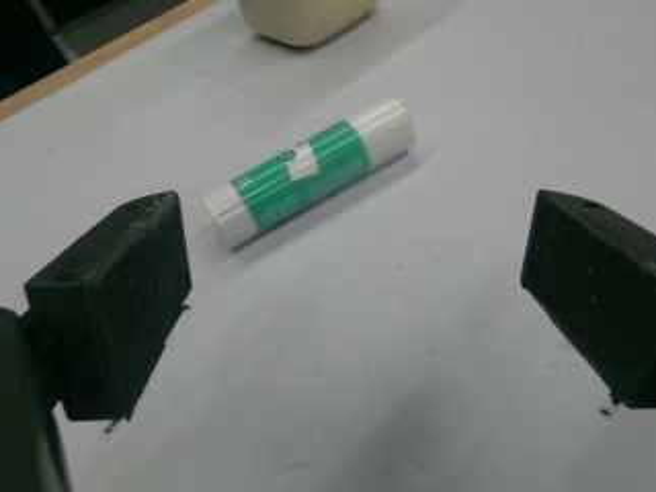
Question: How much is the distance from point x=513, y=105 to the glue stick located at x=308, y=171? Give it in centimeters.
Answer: I'd say 11.2 cm.

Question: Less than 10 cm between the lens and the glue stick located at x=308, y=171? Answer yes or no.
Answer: No.

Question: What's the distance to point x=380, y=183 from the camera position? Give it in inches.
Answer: Its depth is about 7.9 in.

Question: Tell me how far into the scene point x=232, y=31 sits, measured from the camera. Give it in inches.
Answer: About 13.7 in from the camera.

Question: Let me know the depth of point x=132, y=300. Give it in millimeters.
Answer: Roughly 79 mm from the viewpoint.

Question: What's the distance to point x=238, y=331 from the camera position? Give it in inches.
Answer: Its depth is about 6.5 in.

